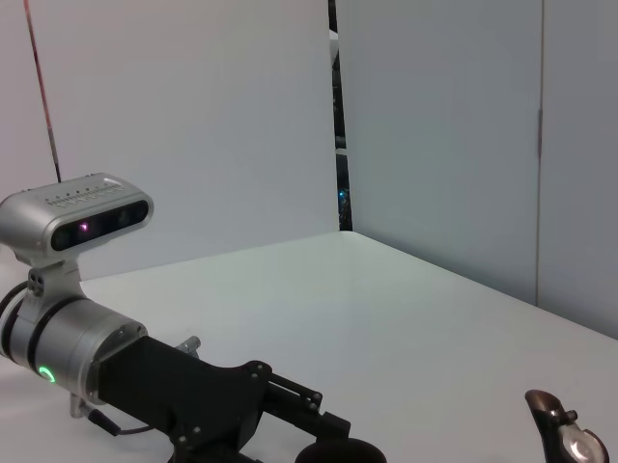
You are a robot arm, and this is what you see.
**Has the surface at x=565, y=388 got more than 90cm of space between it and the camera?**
no

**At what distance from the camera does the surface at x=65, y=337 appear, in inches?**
13.5in

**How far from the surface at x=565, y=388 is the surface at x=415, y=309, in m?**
0.194m

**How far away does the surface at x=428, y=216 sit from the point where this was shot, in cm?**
78.1cm

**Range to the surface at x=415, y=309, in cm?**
63.1cm

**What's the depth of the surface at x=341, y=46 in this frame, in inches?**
35.2in

